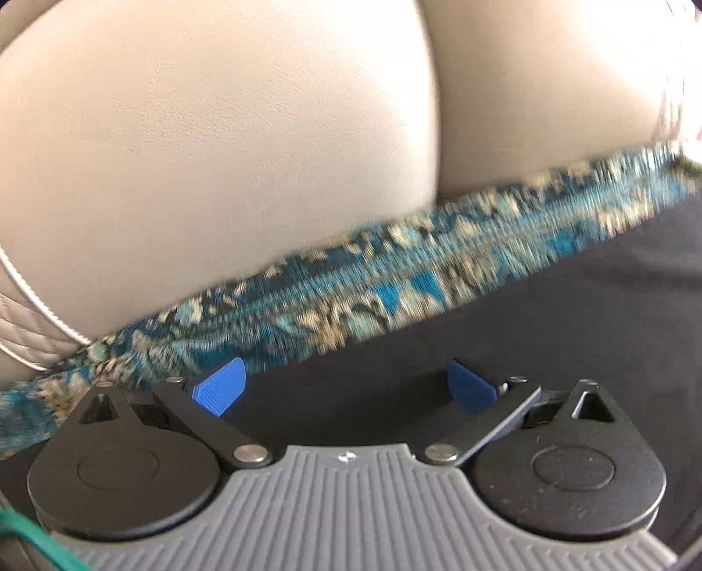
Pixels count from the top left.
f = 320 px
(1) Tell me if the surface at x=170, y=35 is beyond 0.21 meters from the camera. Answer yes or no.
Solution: no
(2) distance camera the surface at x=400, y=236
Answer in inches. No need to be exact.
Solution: 8 inches
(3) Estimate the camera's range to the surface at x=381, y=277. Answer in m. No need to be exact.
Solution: 0.18 meters
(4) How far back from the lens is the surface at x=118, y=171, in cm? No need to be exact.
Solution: 13 centimeters
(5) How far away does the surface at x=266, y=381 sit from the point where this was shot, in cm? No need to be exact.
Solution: 16 centimeters
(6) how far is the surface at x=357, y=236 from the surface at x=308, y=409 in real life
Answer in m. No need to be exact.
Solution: 0.10 meters
